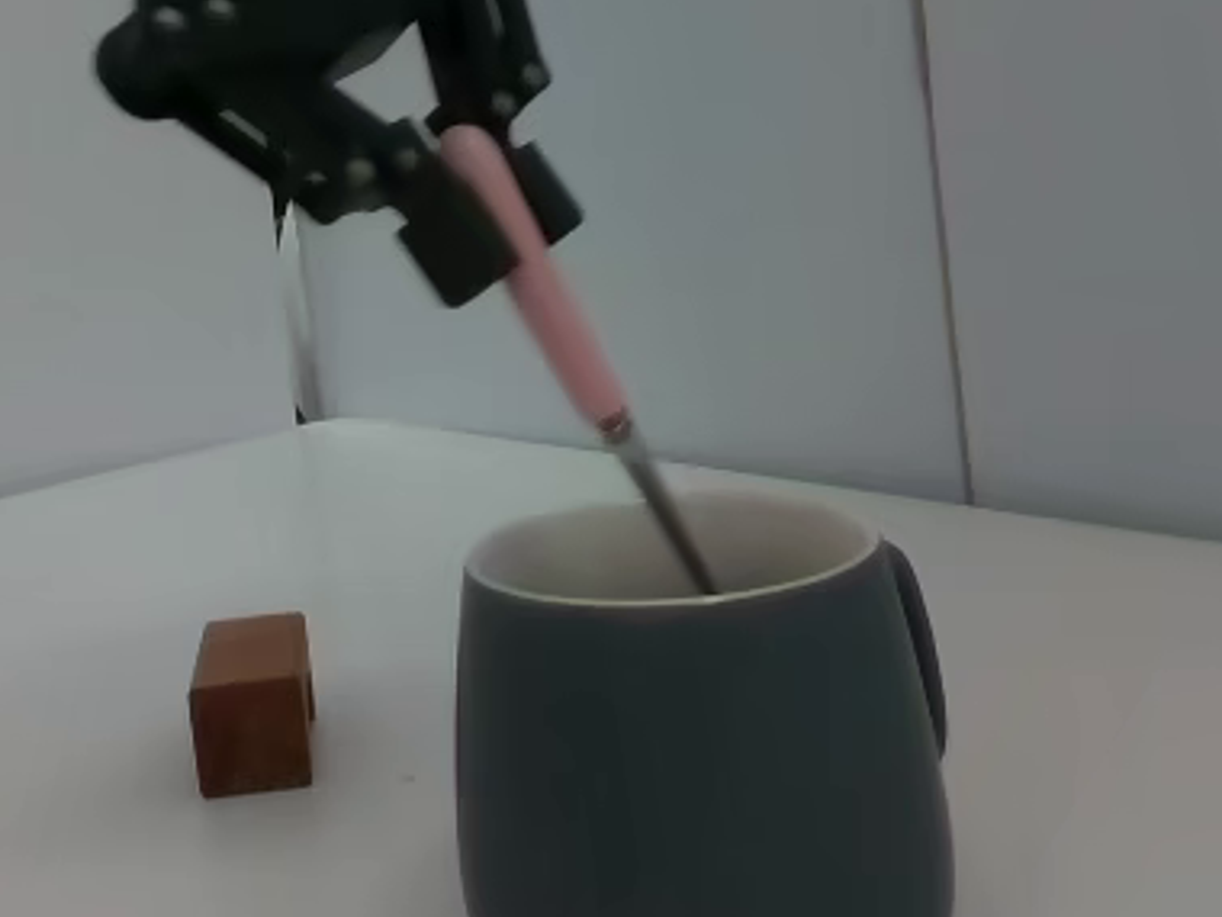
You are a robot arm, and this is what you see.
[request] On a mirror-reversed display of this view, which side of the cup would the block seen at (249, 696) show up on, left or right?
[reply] right
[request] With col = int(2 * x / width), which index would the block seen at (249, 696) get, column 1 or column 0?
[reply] column 0
